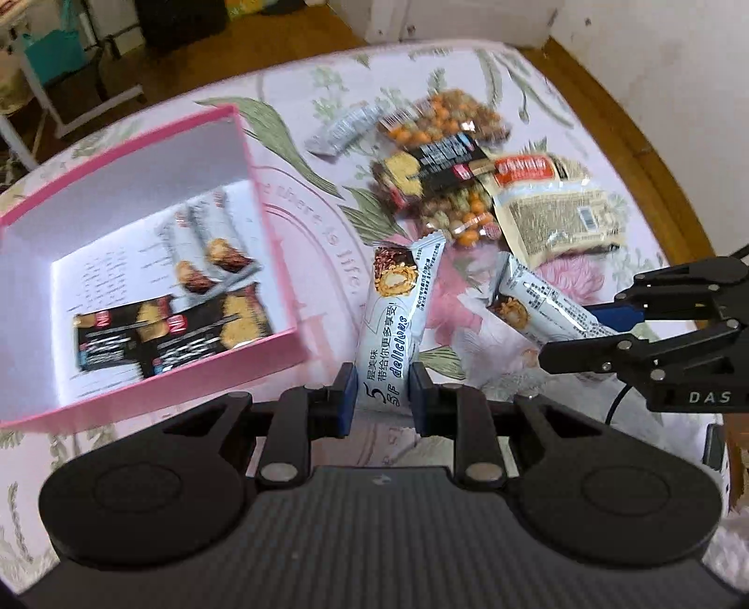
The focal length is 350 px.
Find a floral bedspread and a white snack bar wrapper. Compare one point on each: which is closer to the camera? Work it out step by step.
Floral bedspread: at (326, 216), depth ≈ 33.2 cm
White snack bar wrapper: at (404, 278), depth ≈ 15.9 cm
Depths: 15.9 < 33.2
Closer to the camera: white snack bar wrapper
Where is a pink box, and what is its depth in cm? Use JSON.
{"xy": [87, 220], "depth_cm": 26.0}
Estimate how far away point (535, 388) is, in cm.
30.3
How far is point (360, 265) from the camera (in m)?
0.320
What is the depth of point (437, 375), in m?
0.296
